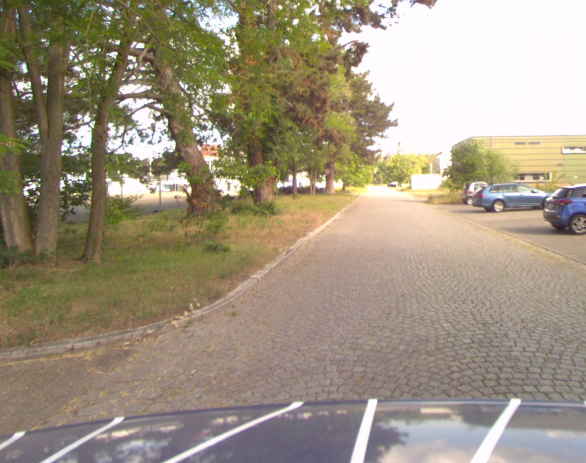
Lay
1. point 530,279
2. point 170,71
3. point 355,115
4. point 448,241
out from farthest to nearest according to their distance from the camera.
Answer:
point 355,115 → point 448,241 → point 530,279 → point 170,71

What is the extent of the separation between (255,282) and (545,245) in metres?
7.77

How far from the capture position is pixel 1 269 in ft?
24.1

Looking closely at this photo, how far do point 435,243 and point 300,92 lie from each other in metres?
5.61

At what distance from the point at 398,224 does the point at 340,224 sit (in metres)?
2.59

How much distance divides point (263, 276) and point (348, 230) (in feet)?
25.5

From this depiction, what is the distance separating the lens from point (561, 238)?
11245mm

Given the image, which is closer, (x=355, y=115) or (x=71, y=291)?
(x=71, y=291)

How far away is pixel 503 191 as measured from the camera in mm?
19957

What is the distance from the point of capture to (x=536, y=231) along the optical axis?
12.9 m

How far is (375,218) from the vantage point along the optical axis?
19.3 metres

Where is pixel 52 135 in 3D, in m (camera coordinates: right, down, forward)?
(-3.66, -1.56, 7.46)

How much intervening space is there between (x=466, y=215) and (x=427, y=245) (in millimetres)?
10801

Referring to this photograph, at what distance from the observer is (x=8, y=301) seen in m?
6.64

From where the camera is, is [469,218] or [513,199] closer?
[469,218]

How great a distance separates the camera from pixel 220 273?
7.45 m

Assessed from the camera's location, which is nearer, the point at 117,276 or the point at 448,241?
the point at 117,276

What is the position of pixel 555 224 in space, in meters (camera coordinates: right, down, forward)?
(7.98, -0.17, 11.52)

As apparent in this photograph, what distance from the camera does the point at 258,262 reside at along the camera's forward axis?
8721mm

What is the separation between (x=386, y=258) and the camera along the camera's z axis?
9.18 m

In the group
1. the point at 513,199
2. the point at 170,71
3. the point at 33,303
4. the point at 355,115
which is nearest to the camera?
the point at 170,71

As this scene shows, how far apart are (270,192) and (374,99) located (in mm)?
22441

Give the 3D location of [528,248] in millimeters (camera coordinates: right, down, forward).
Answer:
(6194, 470, 10136)
